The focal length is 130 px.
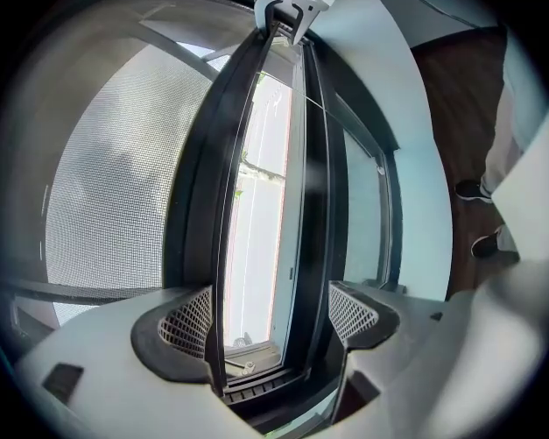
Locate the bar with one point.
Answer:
[203, 215]

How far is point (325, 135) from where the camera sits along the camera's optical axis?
0.158m

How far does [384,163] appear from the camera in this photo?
2.386ft

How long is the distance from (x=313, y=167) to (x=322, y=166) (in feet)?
0.037

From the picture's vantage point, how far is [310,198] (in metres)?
0.159

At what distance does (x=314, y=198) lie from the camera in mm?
158

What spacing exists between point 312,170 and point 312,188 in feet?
0.083

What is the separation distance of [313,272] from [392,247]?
2.833 feet

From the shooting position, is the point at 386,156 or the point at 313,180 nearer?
the point at 313,180

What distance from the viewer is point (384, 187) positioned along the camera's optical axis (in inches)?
28.36

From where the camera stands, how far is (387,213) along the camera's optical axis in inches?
27.39

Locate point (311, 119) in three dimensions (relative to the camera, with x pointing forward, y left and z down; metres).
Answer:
(0.171, -0.056, -0.153)

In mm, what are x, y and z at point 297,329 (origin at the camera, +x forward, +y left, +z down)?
(137, -29, 139)

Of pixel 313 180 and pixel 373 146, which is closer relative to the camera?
pixel 313 180

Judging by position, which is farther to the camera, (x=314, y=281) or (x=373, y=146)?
(x=373, y=146)

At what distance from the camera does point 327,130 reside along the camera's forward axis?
15.7 cm

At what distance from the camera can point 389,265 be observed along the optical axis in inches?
25.34

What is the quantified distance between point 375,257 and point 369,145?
0.703m
